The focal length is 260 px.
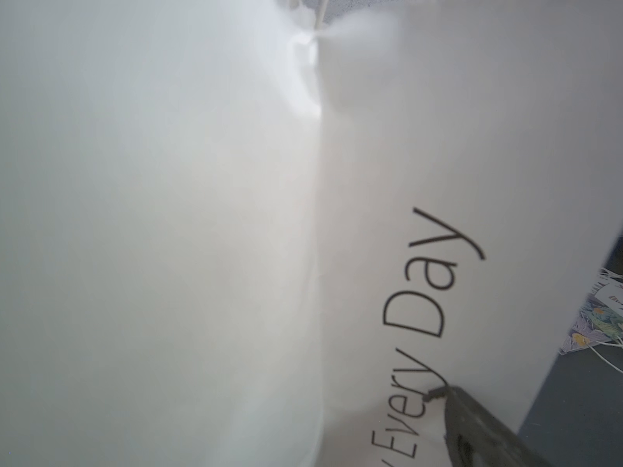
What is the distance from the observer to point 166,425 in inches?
2.85

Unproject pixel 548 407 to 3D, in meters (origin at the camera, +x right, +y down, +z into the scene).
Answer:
(0.372, 0.255, 0.393)

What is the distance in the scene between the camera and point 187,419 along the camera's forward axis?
0.085 m

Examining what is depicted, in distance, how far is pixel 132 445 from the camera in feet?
0.207

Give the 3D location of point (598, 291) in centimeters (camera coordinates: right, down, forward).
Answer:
(67.9, 12.8, 60.4)

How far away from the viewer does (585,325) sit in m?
0.519

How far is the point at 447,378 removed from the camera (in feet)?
0.320

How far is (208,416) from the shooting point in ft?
0.451

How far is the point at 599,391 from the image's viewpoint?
1.379ft

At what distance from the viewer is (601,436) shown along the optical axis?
1.190 ft

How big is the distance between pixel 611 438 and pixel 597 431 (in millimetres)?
18

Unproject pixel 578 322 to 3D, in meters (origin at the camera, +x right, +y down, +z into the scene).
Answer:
(0.553, 0.171, 0.526)

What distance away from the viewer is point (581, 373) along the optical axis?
0.445m
